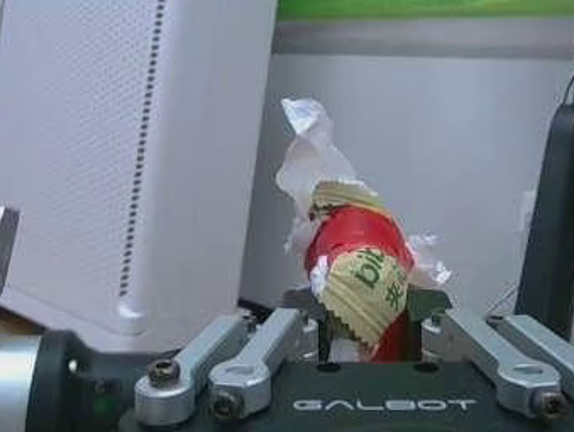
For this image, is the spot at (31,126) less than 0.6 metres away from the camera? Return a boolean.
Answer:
False
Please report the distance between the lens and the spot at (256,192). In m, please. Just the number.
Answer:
1.67
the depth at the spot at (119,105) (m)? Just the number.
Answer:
1.19
